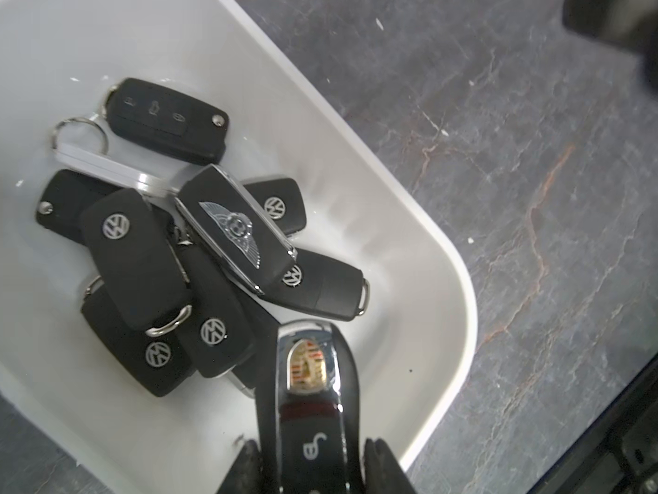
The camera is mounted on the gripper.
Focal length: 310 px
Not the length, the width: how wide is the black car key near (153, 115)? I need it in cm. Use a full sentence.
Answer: The estimated width of the black car key near (153, 115) is 3.5 cm.
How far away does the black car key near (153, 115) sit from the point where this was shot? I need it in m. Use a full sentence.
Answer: The black car key near (153, 115) is at a depth of 0.175 m.
